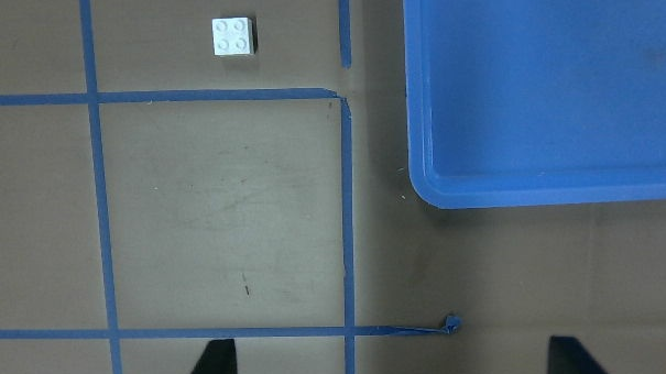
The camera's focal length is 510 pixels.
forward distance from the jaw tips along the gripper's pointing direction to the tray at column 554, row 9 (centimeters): 32.9
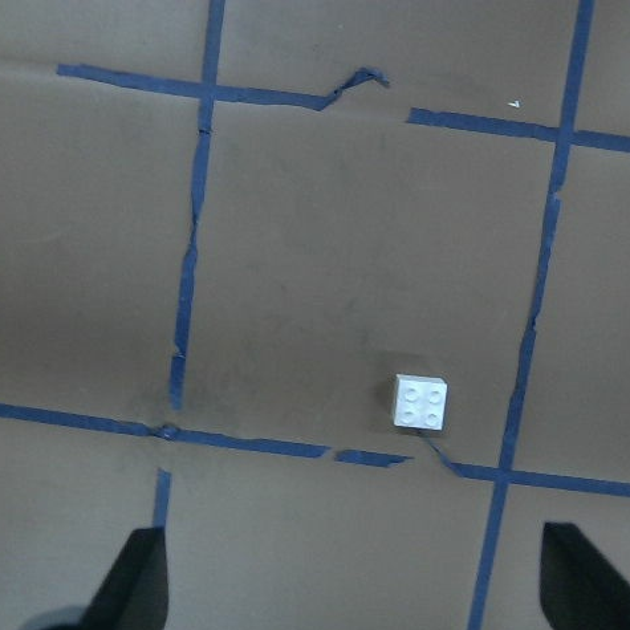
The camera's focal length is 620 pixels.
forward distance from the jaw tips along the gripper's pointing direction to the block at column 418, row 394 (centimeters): 24.7
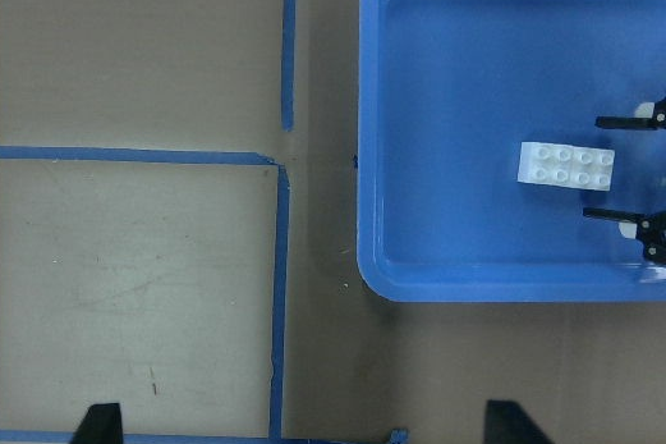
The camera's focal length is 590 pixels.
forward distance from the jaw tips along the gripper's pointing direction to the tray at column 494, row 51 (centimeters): 33.1
